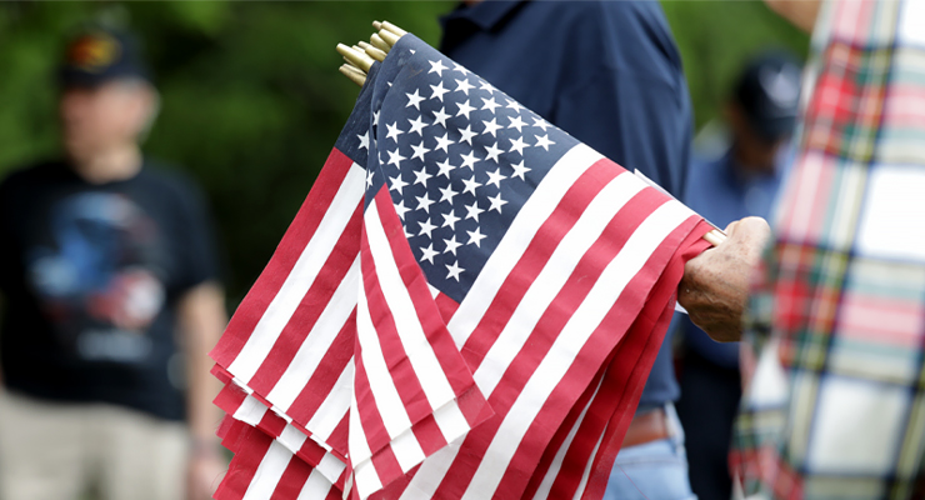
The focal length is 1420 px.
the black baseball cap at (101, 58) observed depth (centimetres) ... 286.9
